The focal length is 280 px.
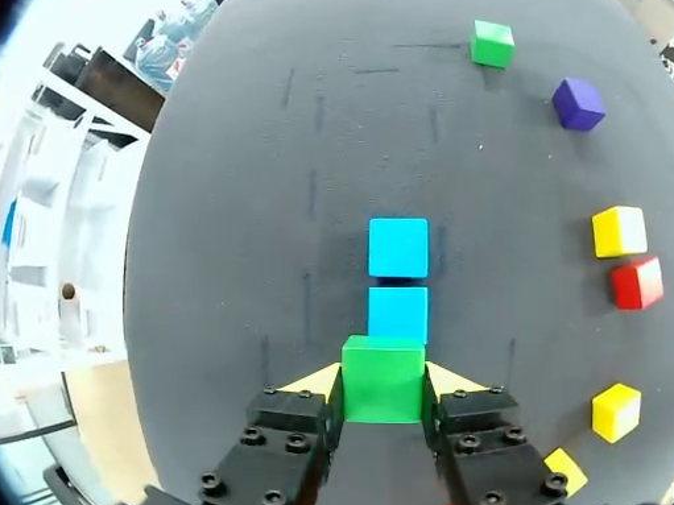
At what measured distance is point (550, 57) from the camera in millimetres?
152

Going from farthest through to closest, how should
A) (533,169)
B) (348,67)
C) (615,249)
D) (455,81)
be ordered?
(348,67)
(455,81)
(533,169)
(615,249)

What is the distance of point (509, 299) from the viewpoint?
145 millimetres

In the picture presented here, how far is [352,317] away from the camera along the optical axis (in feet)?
0.556

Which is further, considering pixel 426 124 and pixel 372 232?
pixel 426 124

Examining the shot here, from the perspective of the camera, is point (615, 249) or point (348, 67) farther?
point (348, 67)

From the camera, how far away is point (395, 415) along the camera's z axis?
0.092 m

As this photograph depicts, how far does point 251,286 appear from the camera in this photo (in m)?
0.190

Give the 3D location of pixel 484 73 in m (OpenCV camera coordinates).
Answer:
(0.112, -0.148, 0.167)

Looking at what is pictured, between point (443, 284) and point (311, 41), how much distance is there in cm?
25.0

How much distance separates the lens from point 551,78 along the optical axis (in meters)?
0.150

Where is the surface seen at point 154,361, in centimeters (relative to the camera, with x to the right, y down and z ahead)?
(-17.9, 10.0, 21.0)

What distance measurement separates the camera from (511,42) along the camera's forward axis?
0.441 ft

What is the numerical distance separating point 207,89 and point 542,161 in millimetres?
320

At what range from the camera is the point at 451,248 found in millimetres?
159

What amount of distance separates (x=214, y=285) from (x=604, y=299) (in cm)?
28.9

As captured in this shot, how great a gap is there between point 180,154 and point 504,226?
0.285 metres

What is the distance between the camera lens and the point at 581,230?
135 millimetres

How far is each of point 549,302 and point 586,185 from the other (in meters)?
0.095

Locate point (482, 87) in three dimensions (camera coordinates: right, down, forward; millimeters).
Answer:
(106, -131, 166)

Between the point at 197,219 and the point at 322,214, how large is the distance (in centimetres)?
11.2

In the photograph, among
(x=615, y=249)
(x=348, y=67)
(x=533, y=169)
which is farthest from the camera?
(x=348, y=67)

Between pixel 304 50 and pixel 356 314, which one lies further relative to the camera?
pixel 304 50
